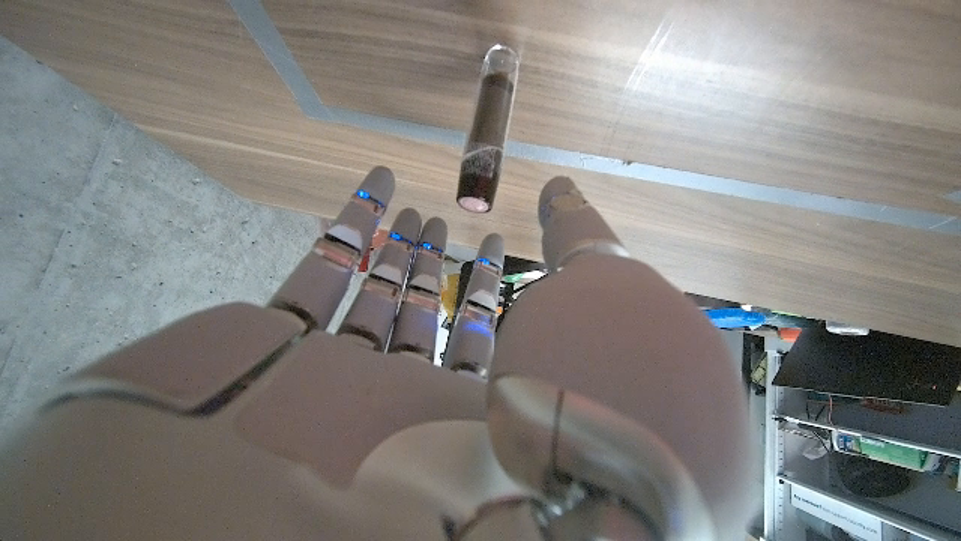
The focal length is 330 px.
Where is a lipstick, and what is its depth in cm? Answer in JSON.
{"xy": [484, 128], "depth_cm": 15.4}
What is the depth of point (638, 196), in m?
0.268
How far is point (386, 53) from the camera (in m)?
0.185
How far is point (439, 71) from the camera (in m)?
0.189
